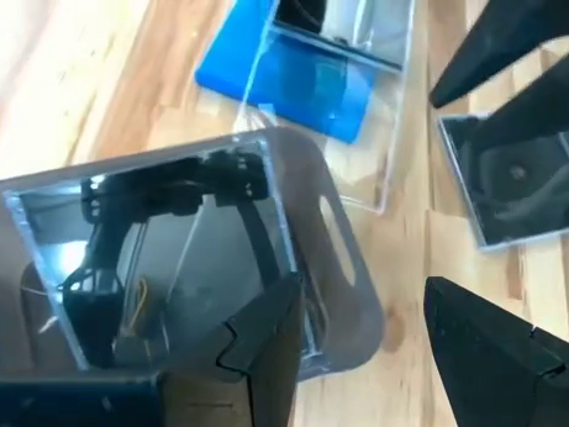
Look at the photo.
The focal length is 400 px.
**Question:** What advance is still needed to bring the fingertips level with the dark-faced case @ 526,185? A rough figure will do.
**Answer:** Approx. 26 cm.

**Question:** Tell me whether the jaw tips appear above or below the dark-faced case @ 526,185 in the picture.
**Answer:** In the picture, the jaw tips are below the dark-faced case @ 526,185.

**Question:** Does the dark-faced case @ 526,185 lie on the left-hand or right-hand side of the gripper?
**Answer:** Pretty sure it's right.

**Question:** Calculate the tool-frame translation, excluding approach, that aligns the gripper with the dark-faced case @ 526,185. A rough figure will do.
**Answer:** You'd move 16 cm to the right and 3 cm down.

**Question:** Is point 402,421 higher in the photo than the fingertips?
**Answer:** No.

